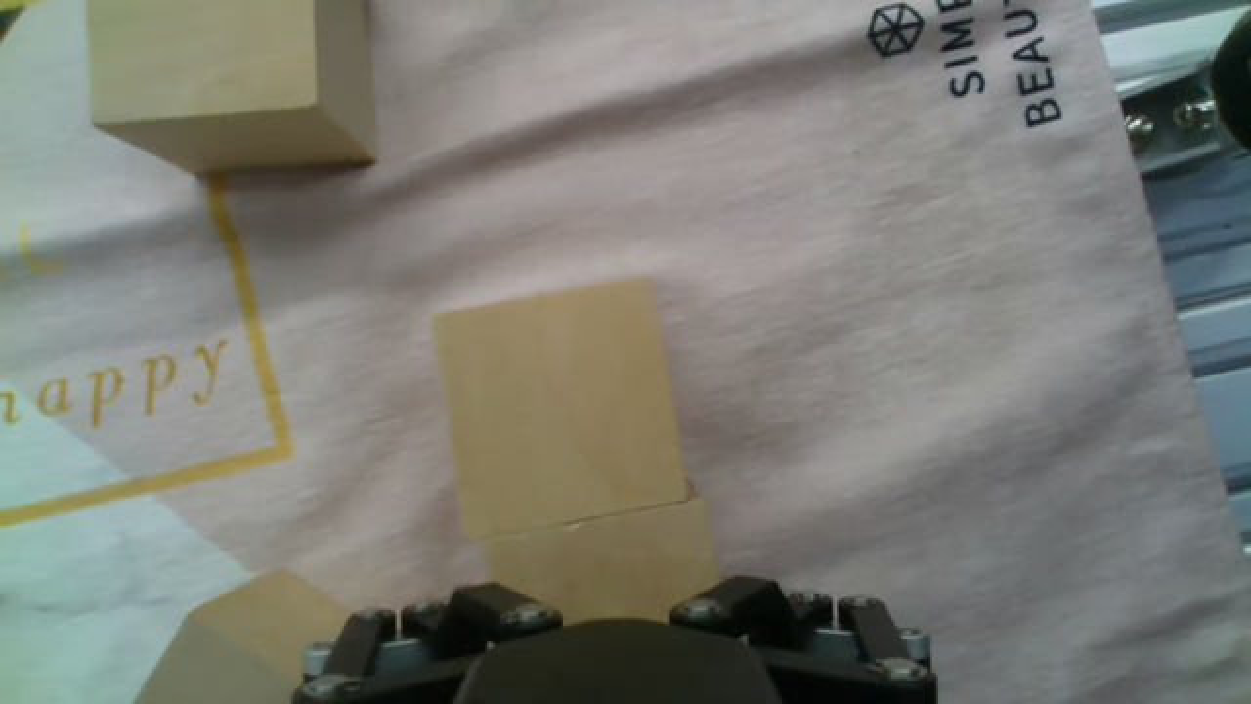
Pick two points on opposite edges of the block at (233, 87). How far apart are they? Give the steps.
True size ≈ 7.8 cm
Endpoints: (90, 87), (372, 87)
Size in pixels = 372 - 90 = 282 px
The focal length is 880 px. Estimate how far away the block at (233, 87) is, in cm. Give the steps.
Depth = focal length · true size / size in pixels = 880 · 7.8 / 282 = 24.3 cm
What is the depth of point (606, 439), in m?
0.23
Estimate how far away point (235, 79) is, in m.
0.23
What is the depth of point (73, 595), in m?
0.28
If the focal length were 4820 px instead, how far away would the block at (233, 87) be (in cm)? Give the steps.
Depth = focal length · true size / size in pixels = 4820 · 7.8 / 282 = 133.3 cm
